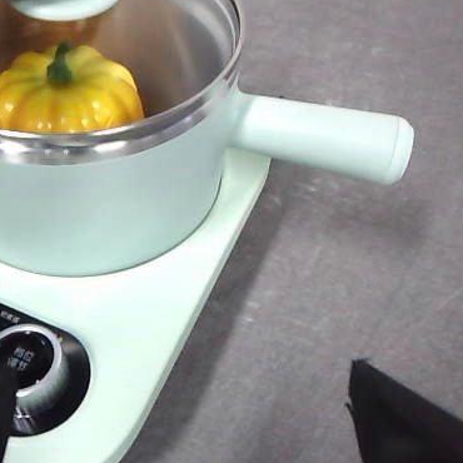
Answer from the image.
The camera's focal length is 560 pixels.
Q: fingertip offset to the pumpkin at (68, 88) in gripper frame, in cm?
5.8 to the left, 4.3 up, 19.1 forward
